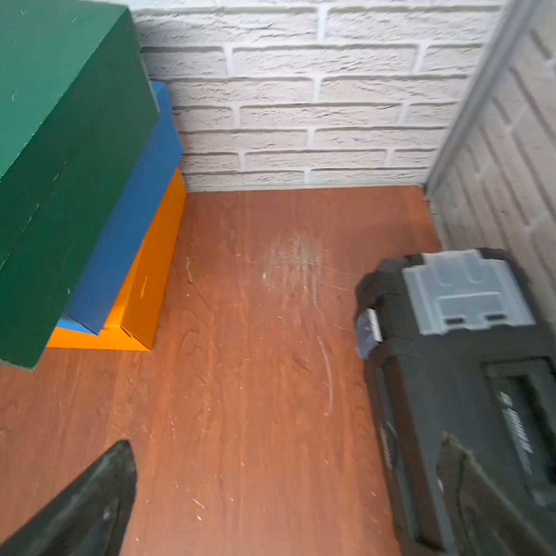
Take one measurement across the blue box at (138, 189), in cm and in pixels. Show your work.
Real span ≈ 35.0 cm
Endpoints: (83, 332), (171, 107)
Span in pixels = √((171 - 83)² + (332 - 107)²) = 242 px
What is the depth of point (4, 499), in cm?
42.6
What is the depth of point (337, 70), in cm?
51.9
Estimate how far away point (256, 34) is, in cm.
46.8
